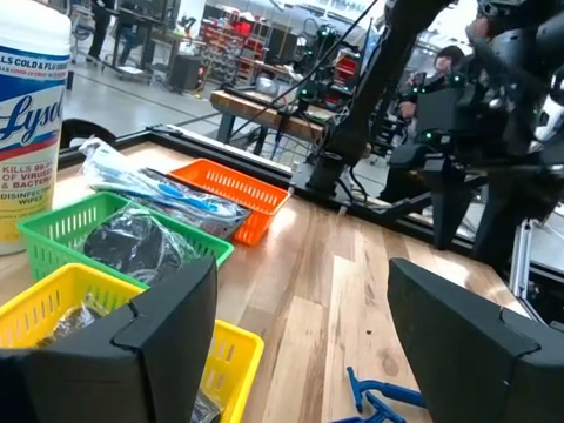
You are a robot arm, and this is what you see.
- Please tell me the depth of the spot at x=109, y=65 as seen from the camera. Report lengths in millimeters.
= 3997
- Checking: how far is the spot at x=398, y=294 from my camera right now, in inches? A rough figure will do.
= 4
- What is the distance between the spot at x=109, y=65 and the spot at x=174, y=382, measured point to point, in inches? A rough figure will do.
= 181
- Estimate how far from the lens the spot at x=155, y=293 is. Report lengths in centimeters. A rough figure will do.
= 8
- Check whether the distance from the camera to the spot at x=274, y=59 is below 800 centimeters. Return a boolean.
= true
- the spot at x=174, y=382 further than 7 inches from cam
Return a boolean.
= false
